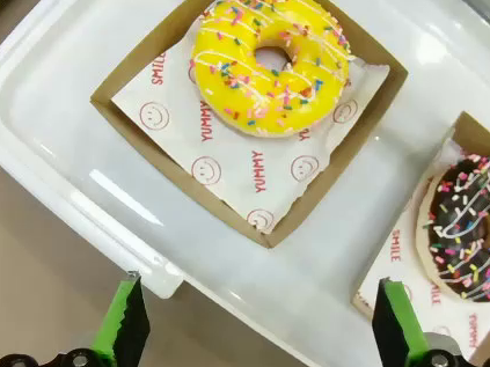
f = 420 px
Looking at the picture, what's the actual width of the cardboard box at (172, 30)?
Answer: 13.5cm
What's the camera's distance to the yellow donut at (267, 103)?
Answer: 22.5cm
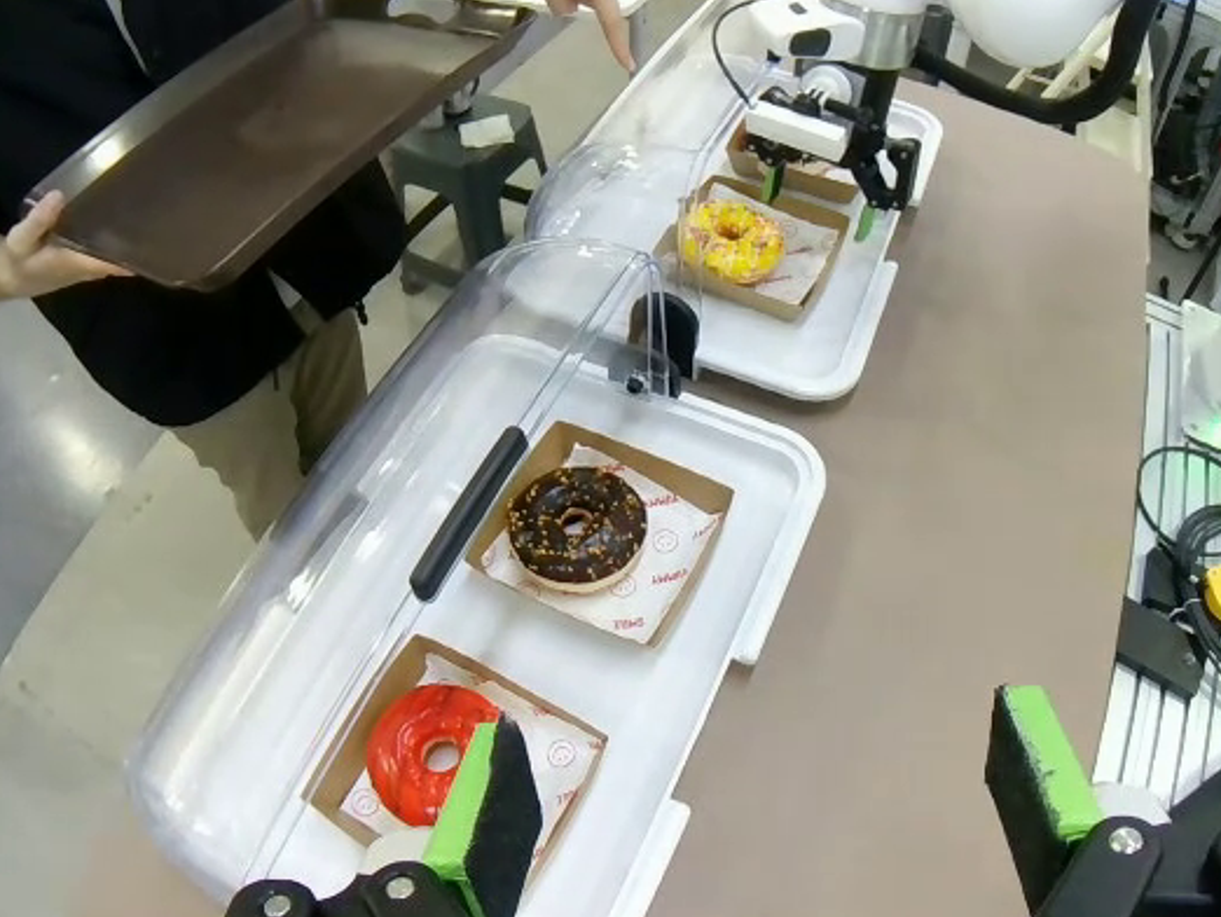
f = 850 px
Looking at the picture, what's the actual width of the chocolate donut at (578, 525)?
Answer: 9.3cm
What's the camera's distance to the cardboard tray at (698, 490)?
Answer: 59.4cm
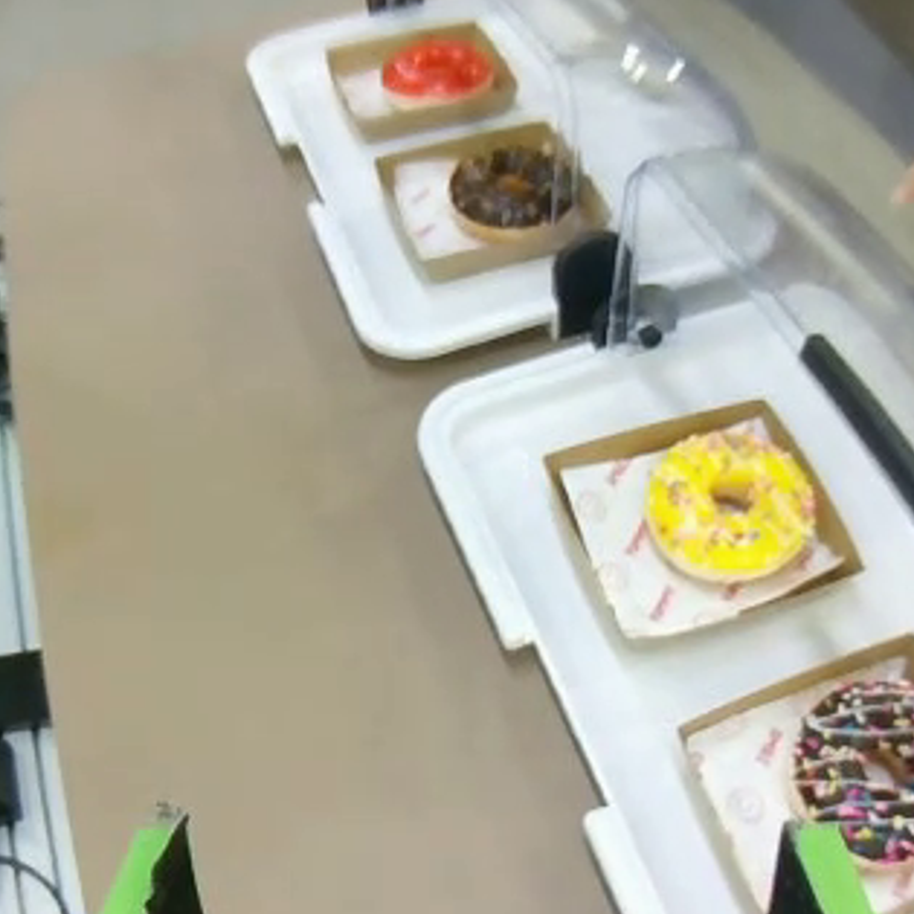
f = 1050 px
Looking at the picture, what's the actual width of the yellow donut?
Answer: 9.2cm
What's the camera's distance to the cardboard box at (355, 65)?
Answer: 86.8cm
